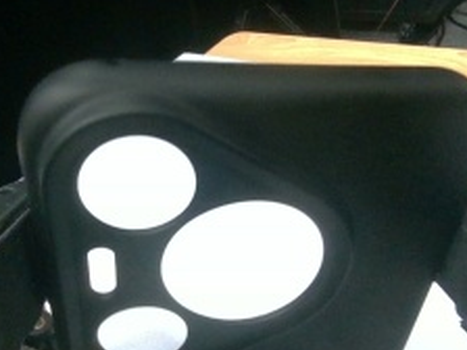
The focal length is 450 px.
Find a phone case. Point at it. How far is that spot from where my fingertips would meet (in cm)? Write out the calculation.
Where the fingertips would meet: pixel (233, 202), depth ~ 11.2 cm
Phone case: pixel (257, 240), depth ~ 7.8 cm
Forward = object depth - fingertip depth = 7.8 - 11.2 = -3.4 cm
Right of the fingertips ~ 0.2 cm
Down from the fingertips ~ 0.5 cm
Straight-line distance = sqrt(forward**2 + right**2 + down**2) = sqrt((-3.4)**2 + 0.2**2 + 0.5**2) = 3.4 cm
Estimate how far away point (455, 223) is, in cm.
8.4
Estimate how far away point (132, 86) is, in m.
0.07
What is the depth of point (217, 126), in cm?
6.8
